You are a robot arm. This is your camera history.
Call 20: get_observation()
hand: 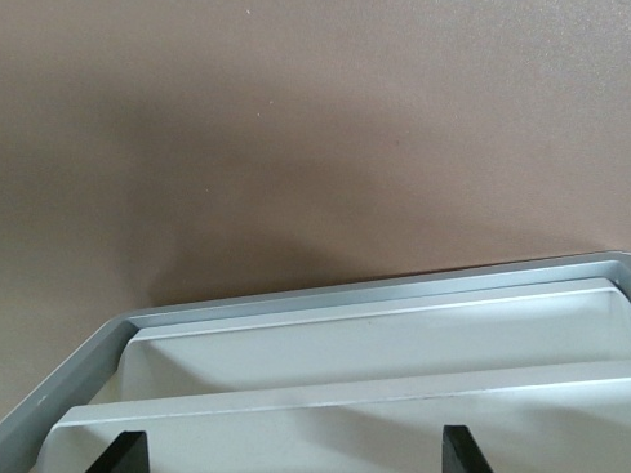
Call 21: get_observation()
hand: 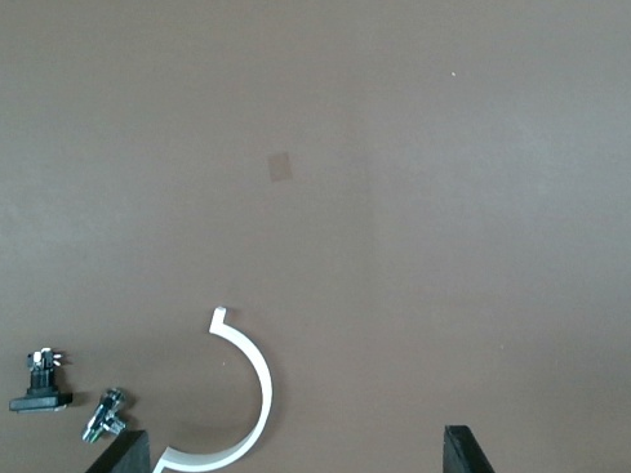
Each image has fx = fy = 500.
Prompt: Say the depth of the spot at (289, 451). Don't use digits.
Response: five hundred forty-five millimetres

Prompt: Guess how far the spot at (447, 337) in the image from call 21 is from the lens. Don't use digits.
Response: five hundred forty-one millimetres

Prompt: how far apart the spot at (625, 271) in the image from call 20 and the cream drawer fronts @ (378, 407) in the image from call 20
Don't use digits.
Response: one hundred thirty-two millimetres

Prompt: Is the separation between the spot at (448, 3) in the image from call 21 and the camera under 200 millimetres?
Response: no

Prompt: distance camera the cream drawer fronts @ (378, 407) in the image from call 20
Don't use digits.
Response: one hundred eighty-four millimetres

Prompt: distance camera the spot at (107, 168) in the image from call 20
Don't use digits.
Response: two hundred seventy millimetres

